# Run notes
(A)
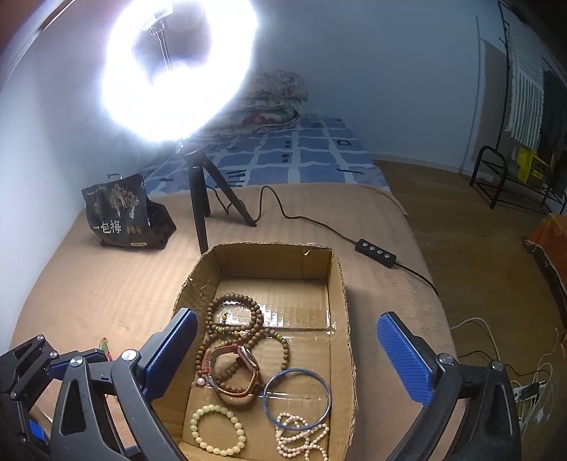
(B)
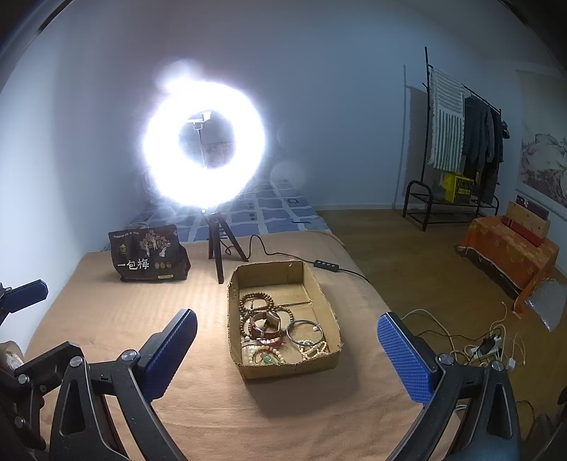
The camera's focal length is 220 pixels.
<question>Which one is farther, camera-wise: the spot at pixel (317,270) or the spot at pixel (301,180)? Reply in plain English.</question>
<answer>My answer is the spot at pixel (301,180).</answer>
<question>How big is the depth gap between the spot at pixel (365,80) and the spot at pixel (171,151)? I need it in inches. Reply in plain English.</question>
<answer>Close to 38.9 in.</answer>
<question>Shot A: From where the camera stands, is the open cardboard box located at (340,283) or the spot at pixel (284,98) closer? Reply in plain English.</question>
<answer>The open cardboard box located at (340,283), by the look of it.</answer>
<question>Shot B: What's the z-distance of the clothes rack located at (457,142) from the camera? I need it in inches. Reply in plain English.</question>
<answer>53.9 in.</answer>
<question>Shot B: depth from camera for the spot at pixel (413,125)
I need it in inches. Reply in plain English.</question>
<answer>About 65.6 in from the camera.</answer>
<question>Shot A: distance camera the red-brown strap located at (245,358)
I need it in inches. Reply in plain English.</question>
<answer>Maybe 8.0 in.</answer>
